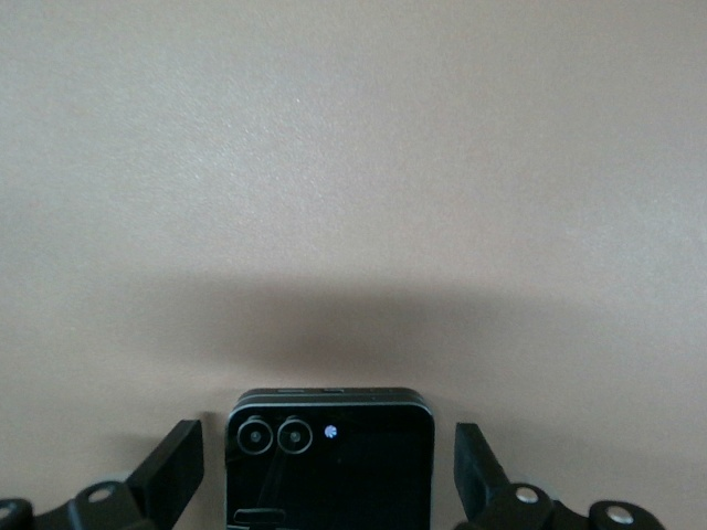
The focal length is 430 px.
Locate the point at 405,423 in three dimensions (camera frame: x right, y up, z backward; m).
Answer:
(0.016, -0.050, -0.139)

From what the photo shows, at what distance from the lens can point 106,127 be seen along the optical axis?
0.469 feet

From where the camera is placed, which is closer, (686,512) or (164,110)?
(164,110)

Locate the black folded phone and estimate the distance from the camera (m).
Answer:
(333,457), 0.138 m

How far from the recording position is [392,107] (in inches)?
5.82

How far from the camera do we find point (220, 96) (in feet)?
0.47

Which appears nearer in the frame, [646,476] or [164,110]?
[164,110]

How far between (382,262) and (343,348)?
0.03 m

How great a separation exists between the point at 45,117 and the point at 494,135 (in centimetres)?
15.3

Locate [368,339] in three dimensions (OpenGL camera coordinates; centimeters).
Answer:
(0.4, -2.5, -15.4)

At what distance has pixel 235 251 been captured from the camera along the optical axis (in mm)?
149

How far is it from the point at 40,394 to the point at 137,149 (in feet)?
0.30

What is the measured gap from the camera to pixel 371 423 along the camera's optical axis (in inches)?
5.46

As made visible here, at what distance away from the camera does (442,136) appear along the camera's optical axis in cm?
15.0

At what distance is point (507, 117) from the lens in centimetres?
15.1

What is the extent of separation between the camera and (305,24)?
14.5 cm

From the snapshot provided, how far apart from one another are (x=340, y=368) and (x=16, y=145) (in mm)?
133
